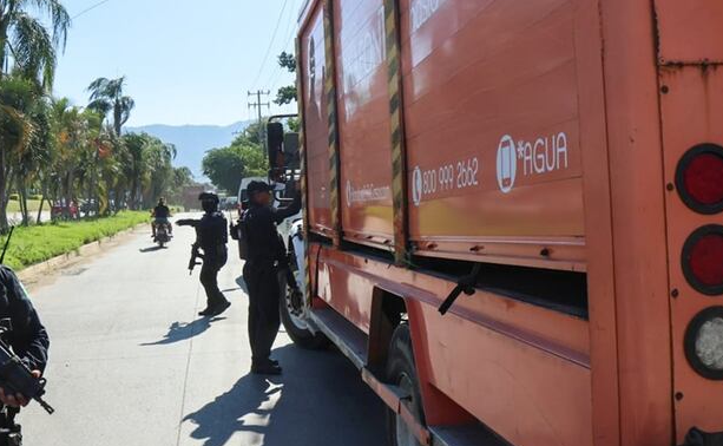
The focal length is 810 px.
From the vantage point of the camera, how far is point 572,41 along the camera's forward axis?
2.18 m

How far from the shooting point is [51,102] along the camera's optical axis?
93.4ft

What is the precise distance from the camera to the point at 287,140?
26.0 ft

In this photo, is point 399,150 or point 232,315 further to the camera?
point 232,315

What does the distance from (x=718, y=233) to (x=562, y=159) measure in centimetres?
44

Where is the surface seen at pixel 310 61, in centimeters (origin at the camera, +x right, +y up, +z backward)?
(-41, 130, -650)

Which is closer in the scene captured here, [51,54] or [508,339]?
[508,339]

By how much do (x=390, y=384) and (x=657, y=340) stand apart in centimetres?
216

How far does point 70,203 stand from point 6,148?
23.1 m

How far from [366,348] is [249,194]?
327 cm

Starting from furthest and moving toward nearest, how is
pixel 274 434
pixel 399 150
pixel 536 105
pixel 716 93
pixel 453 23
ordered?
pixel 274 434 > pixel 399 150 > pixel 453 23 > pixel 536 105 > pixel 716 93

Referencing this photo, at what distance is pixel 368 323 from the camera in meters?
4.69

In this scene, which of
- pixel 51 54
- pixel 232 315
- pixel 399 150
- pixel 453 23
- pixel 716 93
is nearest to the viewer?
pixel 716 93

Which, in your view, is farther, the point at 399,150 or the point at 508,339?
the point at 399,150

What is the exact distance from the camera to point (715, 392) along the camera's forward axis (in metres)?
2.05

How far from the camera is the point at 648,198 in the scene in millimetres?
1989

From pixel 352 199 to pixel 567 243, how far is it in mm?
3006

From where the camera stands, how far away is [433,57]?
10.8 feet

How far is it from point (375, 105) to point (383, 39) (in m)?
0.44

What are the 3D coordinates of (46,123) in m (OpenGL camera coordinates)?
(-10.54, 3.34, -26.18)

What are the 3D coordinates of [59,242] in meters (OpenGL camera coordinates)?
(-8.51, -0.55, -22.11)

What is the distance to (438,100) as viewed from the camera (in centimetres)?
327

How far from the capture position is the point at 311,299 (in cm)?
692
